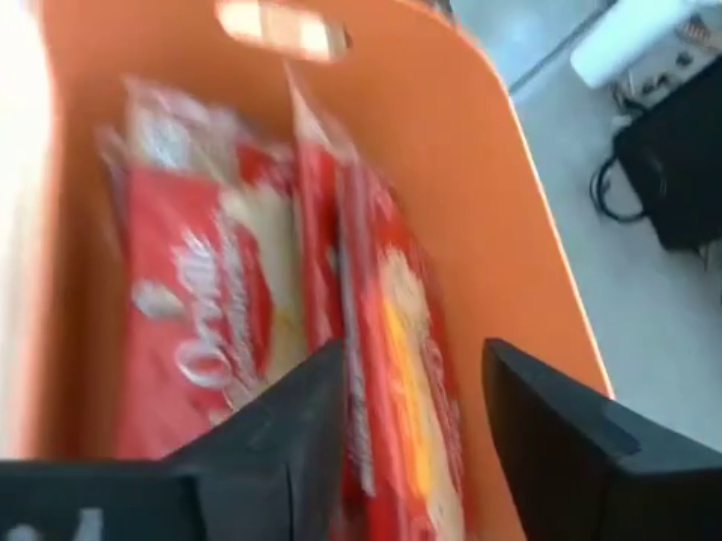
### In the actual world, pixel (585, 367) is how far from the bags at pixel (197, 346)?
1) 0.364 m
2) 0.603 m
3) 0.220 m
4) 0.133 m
4

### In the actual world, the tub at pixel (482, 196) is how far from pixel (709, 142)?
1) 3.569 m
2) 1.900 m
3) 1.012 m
2

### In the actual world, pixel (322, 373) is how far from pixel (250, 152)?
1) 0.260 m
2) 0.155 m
2

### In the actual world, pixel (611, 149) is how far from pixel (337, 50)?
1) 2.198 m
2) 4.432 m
1

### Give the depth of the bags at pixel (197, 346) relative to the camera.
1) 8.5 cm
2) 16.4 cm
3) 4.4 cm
2

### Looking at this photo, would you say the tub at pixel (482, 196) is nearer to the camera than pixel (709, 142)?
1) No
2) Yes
2

